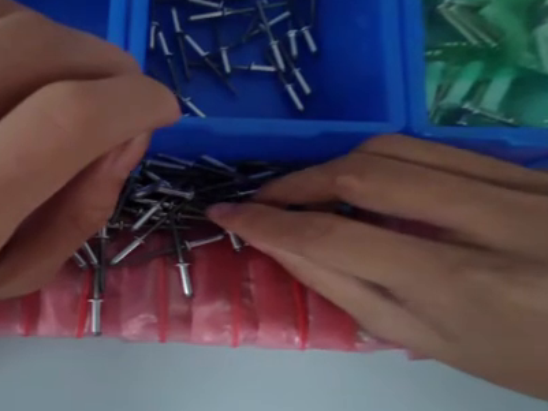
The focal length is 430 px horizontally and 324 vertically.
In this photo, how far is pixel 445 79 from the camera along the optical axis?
0.703 feet

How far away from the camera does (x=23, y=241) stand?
0.10m

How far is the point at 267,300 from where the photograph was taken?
0.592ft

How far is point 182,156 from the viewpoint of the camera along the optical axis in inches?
7.54

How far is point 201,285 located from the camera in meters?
0.17

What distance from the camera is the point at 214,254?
18.4 centimetres

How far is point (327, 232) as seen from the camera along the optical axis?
0.14 meters

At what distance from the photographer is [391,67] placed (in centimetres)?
19.0

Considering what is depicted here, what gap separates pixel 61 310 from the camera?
5.78 inches
